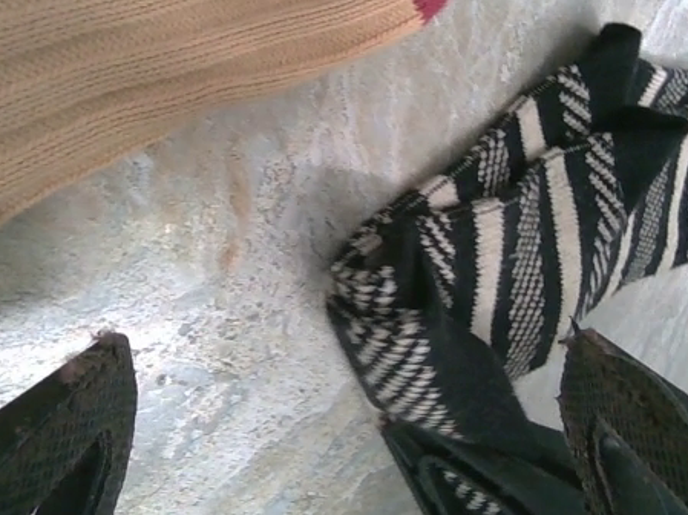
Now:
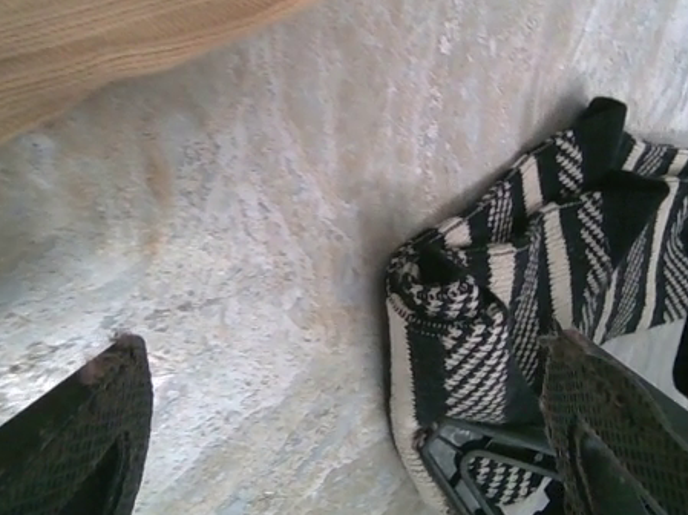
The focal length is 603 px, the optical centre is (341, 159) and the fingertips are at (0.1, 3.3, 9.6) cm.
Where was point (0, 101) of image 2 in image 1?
[118, 127]
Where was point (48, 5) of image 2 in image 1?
[167, 39]
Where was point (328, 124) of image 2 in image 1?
[394, 148]
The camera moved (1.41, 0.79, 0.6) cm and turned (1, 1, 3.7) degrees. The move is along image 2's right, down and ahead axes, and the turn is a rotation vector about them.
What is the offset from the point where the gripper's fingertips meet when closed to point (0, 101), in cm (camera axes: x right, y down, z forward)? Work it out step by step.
Same point in image 1: (118, 127)
Lens distortion: small
Without the rotation = (118, 127) rotated by (-1, -1, -3.7) degrees = (105, 152)
Disparity in x = 105 - 0 = 105 px
Pixels from centre = 105 - 341 = -236 px
Depth = (focal length · move right - pixels from centre · move ahead) / disparity = (603 · 1.41 - (-236) · 0.6) / 105 = (850.23 - (-141.6)) / 105 = 991.83 / 105 = 9.4 cm
Right of the camera = (x - centre x) · depth / focal length = (0 - 341) · 9.4 / 603 = -5.3 cm
Down from the camera = (y - centre y) · depth / focal length = (101 - 159) · 9.4 / 603 = -0.9 cm
Offset = (right, down, depth) - fingertips = (-5.3, -0.9, 9.4) - (0.1, 3.3, 9.6) = (-5.4, -4.2, -0.2) cm
Between the fingers? no
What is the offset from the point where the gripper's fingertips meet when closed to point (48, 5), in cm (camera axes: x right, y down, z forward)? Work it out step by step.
Same point in image 1: (167, 39)
Lens distortion: small
Without the rotation = (167, 39) rotated by (-1, -1, -3.7) degrees = (149, 61)
Disparity in x = 149 - 48 = 101 px
Pixels from centre = 149 - 341 = -192 px
Depth = (focal length · move right - pixels from centre · move ahead) / disparity = (603 · 1.41 - (-192) · 0.6) / 101 = (850.23 - (-115.2)) / 101 = 965.43 / 101 = 9.6 cm
Right of the camera = (x - centre x) · depth / focal length = (48 - 341) · 9.6 / 603 = -4.7 cm
Down from the camera = (y - centre y) · depth / focal length = (5 - 159) · 9.6 / 603 = -2.5 cm
Offset = (right, down, depth) - fingertips = (-4.7, -2.5, 9.6) - (0.1, 3.3, 9.6) = (-4.8, -5.8, 0.0) cm
Between the fingers? no
